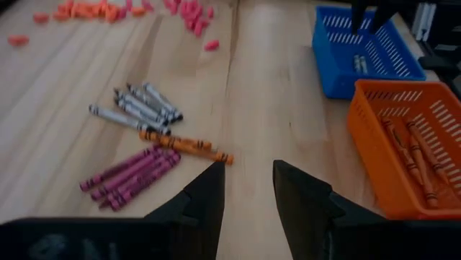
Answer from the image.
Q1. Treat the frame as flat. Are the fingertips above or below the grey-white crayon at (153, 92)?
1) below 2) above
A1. 1

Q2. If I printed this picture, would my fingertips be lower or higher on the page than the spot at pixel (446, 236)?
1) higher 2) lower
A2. 1

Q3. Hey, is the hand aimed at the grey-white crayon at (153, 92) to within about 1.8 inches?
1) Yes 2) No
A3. 2

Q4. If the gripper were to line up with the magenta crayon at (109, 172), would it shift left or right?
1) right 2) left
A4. 2

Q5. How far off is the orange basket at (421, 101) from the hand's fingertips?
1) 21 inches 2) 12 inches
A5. 2

